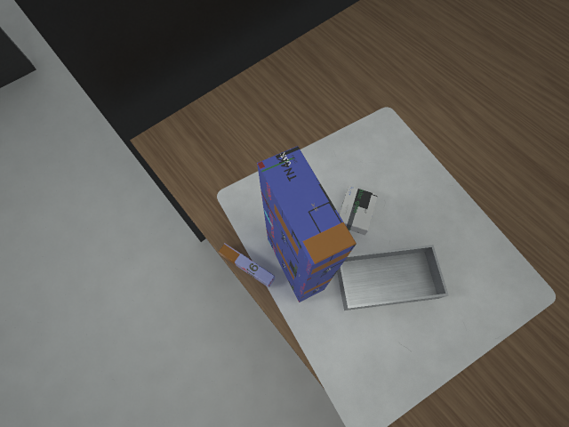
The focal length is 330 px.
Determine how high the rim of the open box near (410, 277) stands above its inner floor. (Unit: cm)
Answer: 2.6
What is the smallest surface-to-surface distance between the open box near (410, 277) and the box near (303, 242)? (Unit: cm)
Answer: 2.3
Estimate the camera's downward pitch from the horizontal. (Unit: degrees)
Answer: 68
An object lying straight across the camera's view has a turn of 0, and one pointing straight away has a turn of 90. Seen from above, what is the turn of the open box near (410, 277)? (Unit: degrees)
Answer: 7
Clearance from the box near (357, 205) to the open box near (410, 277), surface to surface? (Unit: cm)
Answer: 3.4
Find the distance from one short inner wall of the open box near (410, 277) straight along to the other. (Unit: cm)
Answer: 13.0
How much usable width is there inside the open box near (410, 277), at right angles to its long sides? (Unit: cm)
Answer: 6.5
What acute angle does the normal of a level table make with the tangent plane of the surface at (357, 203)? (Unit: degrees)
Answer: 90
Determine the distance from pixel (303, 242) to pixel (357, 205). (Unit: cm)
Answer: 25.4
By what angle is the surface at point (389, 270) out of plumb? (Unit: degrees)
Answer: 90
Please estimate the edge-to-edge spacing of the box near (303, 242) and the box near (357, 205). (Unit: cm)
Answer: 6.2
